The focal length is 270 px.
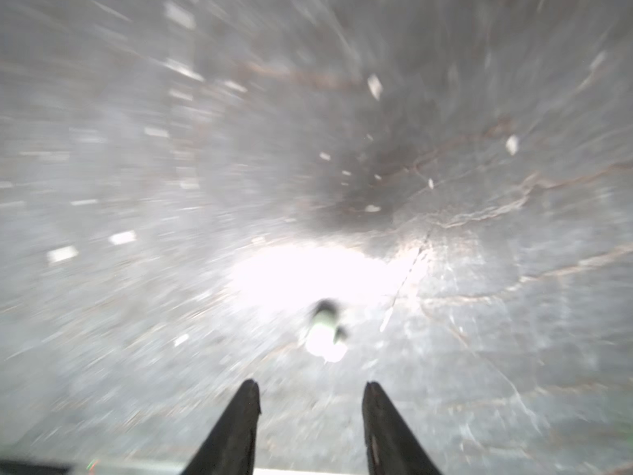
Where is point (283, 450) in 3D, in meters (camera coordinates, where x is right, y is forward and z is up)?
(-0.025, 0.207, -0.152)

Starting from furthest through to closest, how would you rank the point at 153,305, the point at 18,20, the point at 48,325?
1. the point at 48,325
2. the point at 153,305
3. the point at 18,20

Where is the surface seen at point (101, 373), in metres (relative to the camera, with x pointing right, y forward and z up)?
(-0.169, 0.211, -0.100)

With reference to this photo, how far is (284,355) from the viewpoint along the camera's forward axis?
172mm

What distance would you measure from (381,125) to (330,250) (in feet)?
0.197

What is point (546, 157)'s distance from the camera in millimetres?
111

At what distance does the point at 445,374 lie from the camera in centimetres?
15.7

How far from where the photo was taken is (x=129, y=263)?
166mm

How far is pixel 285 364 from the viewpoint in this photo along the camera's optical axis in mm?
175

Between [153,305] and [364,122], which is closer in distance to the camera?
[364,122]

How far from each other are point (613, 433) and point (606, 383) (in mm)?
36

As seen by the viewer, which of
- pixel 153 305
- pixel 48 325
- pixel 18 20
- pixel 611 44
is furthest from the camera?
pixel 48 325

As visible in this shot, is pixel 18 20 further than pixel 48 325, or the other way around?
pixel 48 325

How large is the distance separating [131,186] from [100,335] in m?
0.118

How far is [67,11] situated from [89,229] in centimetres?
10.2

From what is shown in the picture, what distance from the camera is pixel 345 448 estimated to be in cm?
19.4

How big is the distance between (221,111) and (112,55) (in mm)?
55

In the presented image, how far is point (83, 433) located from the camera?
250mm

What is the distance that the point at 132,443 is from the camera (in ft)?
0.787

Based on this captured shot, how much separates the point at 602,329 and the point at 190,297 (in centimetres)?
21.8

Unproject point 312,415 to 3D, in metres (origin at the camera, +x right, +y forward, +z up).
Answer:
(-0.003, 0.188, -0.115)

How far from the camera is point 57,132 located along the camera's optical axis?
0.466 feet

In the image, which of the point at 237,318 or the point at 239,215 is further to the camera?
the point at 237,318
